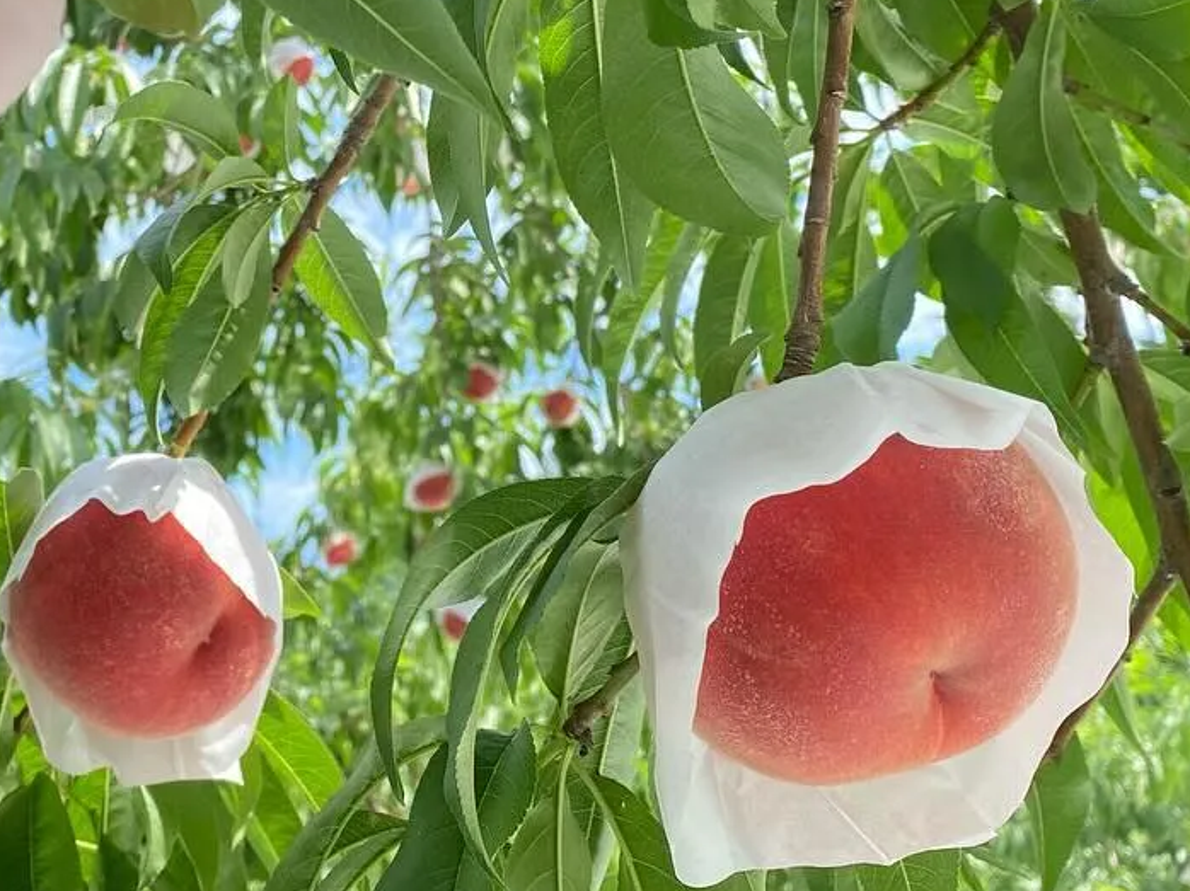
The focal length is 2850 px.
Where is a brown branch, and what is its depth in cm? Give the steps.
Position in the image: (312, 218)
Opposite edges: (174, 454), (391, 77)
Span in pixels = √((391 - 174)² + (454 - 77)²) = 435 px
Actual span ≈ 11.8 cm
Depth = focal length · actual span / span in pixels = 2850 · 11.8 / 435 = 77.3 cm
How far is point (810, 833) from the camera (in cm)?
57.8
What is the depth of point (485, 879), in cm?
58.0
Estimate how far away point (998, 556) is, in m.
0.556
